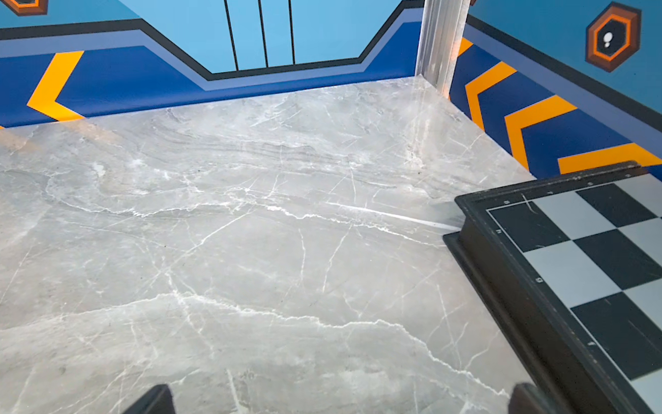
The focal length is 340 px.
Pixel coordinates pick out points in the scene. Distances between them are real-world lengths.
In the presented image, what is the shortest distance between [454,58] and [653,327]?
38.4cm

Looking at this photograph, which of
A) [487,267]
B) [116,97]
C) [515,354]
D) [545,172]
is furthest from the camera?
[116,97]

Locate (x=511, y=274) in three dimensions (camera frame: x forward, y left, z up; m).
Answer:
(0.189, -0.102, -0.035)

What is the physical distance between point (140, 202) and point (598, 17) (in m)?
0.401

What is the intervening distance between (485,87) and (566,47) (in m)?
0.115

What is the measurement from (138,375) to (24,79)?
36.8 cm

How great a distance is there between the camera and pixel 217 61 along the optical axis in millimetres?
423

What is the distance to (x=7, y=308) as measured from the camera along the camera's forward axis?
0.217 m

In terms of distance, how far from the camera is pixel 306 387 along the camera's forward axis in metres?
0.183

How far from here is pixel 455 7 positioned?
16.78 inches

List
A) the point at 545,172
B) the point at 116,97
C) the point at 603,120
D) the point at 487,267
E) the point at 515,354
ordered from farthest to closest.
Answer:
1. the point at 116,97
2. the point at 545,172
3. the point at 603,120
4. the point at 487,267
5. the point at 515,354

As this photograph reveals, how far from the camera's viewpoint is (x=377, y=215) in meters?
0.275

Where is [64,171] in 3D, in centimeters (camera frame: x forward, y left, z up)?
(31.6, 24.1, 3.0)

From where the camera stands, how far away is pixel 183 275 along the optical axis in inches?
9.25

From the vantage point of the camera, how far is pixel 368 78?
0.490 metres

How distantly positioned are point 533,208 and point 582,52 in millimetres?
166

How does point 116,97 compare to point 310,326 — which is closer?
point 310,326

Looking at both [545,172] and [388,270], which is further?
[545,172]

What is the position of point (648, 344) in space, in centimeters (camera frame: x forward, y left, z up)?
(15.7, -15.1, -6.1)

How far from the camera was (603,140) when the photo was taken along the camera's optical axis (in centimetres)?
28.7

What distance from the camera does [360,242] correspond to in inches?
10.04

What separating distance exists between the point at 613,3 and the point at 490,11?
14.5 cm
